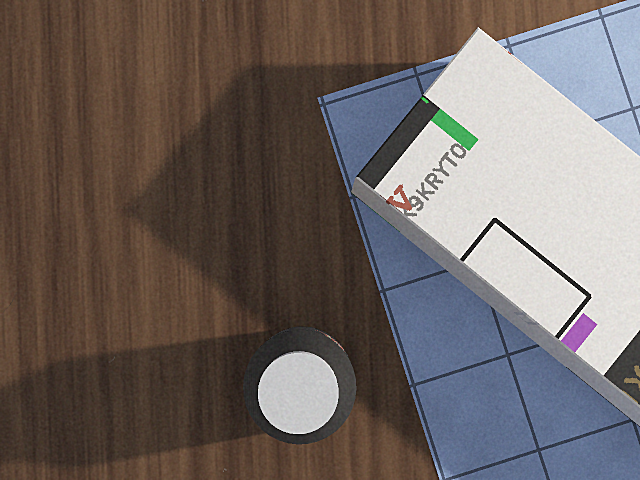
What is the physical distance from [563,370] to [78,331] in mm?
222

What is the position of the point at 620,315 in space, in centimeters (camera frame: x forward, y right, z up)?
(43.0, 11.9, -3.0)

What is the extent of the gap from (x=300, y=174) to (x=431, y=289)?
80 millimetres

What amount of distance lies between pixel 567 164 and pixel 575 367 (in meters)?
0.092

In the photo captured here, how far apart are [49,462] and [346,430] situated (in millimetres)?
135

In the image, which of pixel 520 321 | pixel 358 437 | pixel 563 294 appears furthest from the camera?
pixel 358 437

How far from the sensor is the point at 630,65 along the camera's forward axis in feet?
1.643

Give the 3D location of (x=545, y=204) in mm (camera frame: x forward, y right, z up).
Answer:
(432, 90, 14)

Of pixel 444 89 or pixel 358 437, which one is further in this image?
pixel 358 437

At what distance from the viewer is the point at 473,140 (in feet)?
1.423

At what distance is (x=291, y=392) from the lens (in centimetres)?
40.3

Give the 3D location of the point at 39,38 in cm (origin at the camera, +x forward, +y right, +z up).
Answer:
(50.2, -13.0, 9.3)

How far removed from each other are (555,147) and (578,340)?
0.254 ft

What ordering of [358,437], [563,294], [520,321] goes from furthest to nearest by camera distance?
1. [358,437]
2. [520,321]
3. [563,294]

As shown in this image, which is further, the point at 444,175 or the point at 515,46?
the point at 515,46

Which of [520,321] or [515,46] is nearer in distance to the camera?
[520,321]

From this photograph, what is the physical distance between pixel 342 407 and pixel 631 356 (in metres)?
0.116

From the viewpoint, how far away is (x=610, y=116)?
0.500 metres

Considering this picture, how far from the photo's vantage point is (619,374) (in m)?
0.429

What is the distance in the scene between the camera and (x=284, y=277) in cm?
49.6

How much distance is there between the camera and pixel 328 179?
1.636ft

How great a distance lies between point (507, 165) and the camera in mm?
433

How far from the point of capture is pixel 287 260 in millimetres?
497
